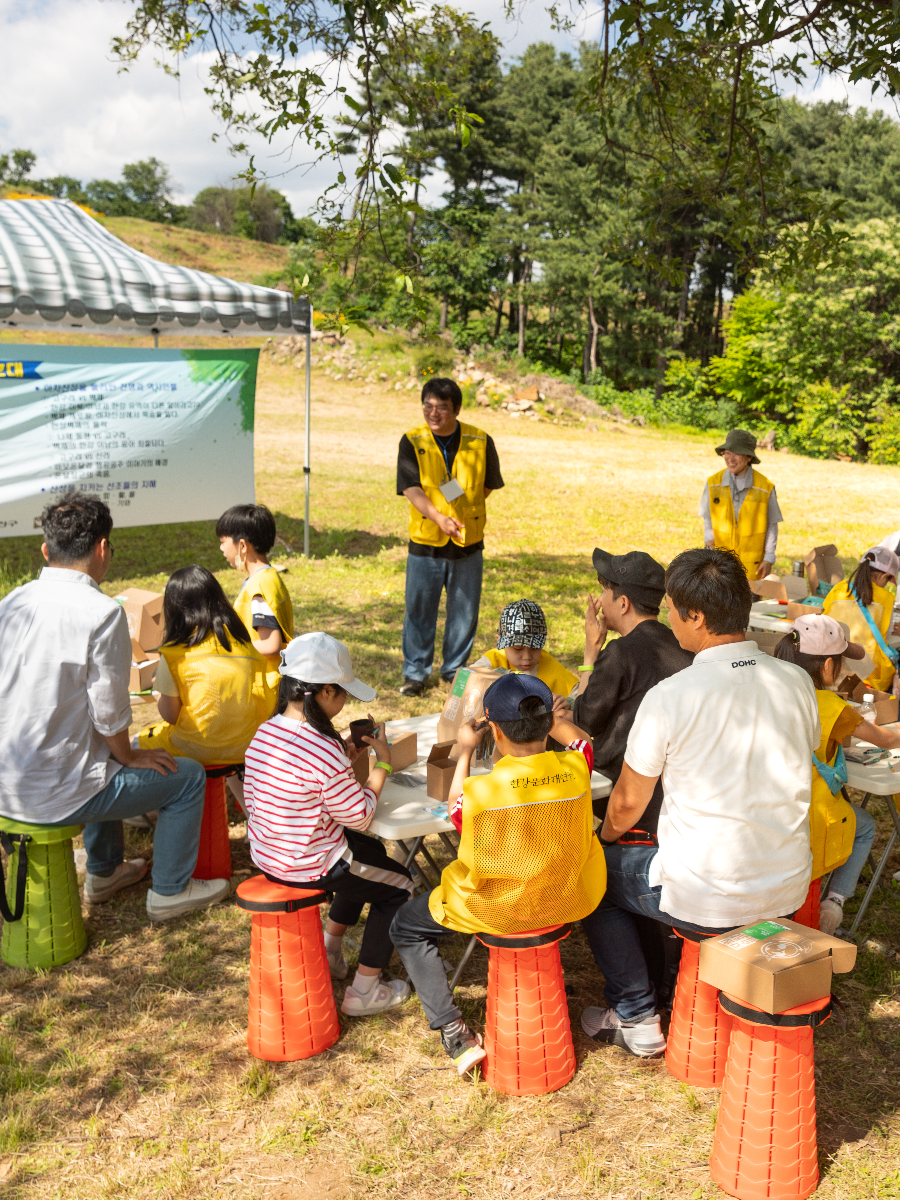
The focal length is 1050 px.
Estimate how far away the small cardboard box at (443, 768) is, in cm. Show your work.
Endpoints: (452, 742), (439, 800)
Actual span ~ 21.3 cm
Apparent span = sqrt((452 - 439)**2 + (800 - 742)**2) = 59 px
Distance = focal length * actual span / apparent span = 1050 * 21.3 / 59 = 379.1 cm
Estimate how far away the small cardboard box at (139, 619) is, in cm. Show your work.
Endpoints: (125, 590), (149, 658)
Actual span ~ 38.2 cm
Apparent span = sqrt((149 - 125)**2 + (658 - 590)**2) = 72 px
Distance = focal length * actual span / apparent span = 1050 * 38.2 / 72 = 557.1 cm
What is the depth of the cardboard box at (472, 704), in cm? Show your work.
Endpoints: (483, 667), (440, 742)
Actual span ~ 31.4 cm
Apparent span = sqrt((483 - 440)**2 + (742 - 667)**2) = 86 px
Distance = focal length * actual span / apparent span = 1050 * 31.4 / 86 = 383.4 cm
